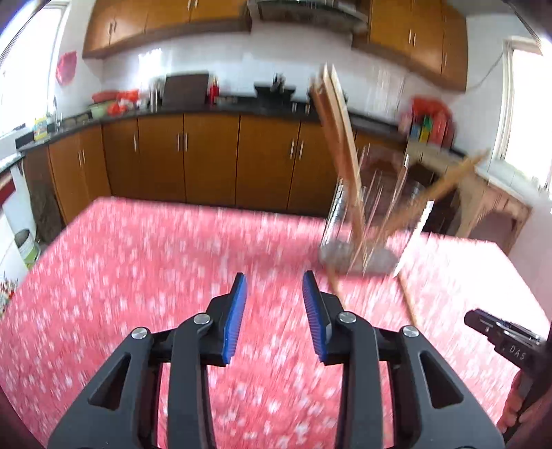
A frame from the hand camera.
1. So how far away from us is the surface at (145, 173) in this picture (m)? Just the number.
1.35
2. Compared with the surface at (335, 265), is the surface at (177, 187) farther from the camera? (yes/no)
yes
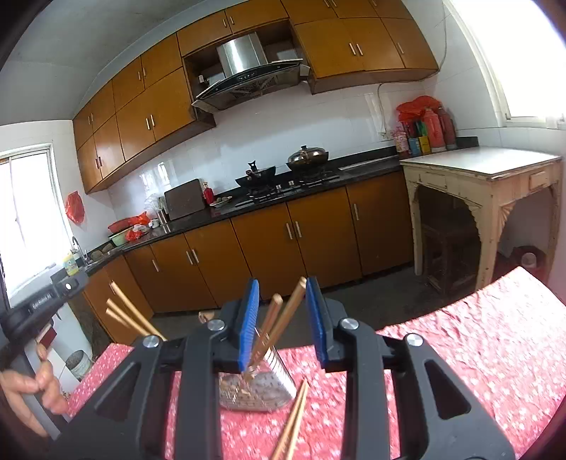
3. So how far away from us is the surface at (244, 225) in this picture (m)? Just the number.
1.38
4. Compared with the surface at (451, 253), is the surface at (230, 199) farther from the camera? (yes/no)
yes
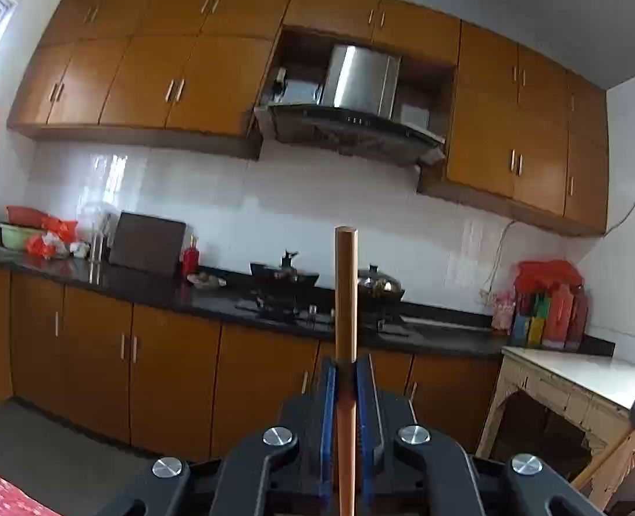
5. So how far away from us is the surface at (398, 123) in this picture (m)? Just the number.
1.43
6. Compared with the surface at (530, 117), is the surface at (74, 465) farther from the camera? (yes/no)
no
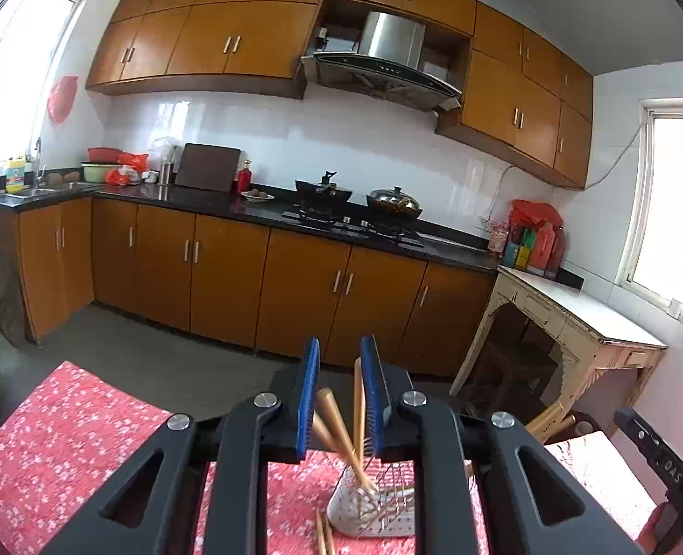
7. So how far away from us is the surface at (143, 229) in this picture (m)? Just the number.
1.21
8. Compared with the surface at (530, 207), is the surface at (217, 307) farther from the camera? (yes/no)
no
